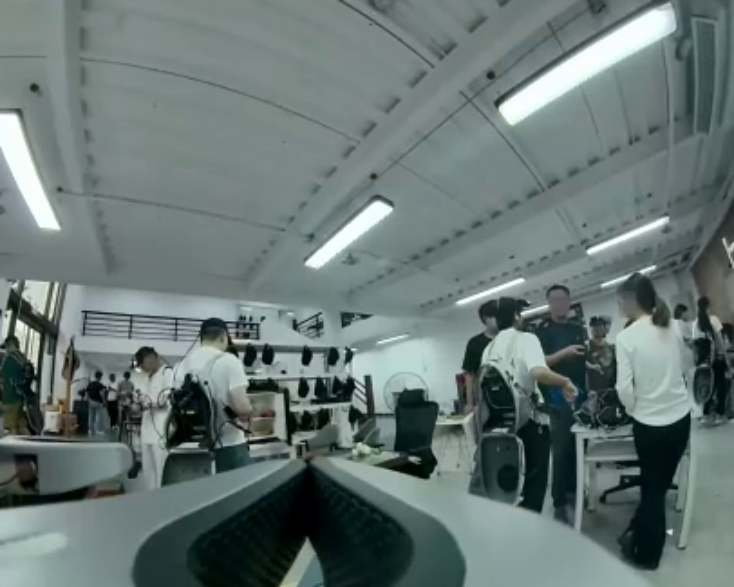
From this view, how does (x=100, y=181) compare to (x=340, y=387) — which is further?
(x=340, y=387)

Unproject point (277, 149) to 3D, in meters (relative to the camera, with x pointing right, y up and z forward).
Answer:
(-0.591, 1.043, 1.768)

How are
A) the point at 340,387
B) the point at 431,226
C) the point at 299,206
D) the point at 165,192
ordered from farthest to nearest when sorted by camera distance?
the point at 340,387 > the point at 431,226 > the point at 299,206 > the point at 165,192

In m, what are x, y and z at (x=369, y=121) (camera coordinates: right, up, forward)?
(0.056, 1.151, 1.725)

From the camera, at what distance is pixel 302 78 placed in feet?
4.394

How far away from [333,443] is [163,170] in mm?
3112

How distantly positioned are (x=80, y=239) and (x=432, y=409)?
12.740ft

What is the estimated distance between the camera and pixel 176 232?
2.305 m

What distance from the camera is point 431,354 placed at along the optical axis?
16.510ft

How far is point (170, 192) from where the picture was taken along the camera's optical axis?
1.825m

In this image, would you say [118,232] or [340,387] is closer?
[118,232]

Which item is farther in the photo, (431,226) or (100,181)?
(431,226)

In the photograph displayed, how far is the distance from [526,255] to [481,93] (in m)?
2.993

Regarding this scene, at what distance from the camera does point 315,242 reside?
3.024 meters

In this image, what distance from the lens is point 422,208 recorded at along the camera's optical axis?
9.002ft

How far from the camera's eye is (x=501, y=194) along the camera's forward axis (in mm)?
2638

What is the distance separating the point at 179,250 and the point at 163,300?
3525mm

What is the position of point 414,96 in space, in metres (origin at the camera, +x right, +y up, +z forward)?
(0.328, 1.175, 1.504)

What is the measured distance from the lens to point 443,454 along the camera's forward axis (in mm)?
3489

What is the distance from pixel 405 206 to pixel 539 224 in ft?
5.927

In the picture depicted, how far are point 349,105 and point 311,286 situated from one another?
9.746 feet

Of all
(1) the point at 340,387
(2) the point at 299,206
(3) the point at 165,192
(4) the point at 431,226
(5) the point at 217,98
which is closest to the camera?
(5) the point at 217,98

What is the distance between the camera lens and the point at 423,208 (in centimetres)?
275.0
